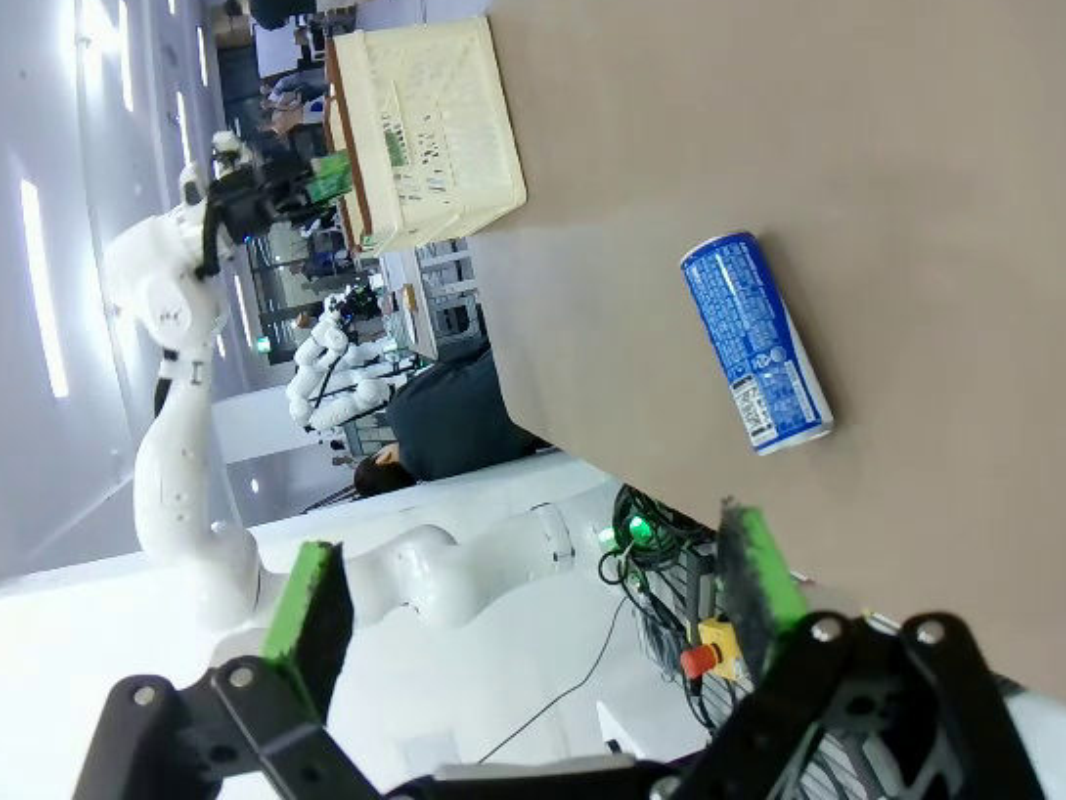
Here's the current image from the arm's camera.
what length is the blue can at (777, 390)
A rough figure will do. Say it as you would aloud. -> One hundred thirty-one millimetres
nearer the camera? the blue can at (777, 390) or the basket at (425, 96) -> The blue can
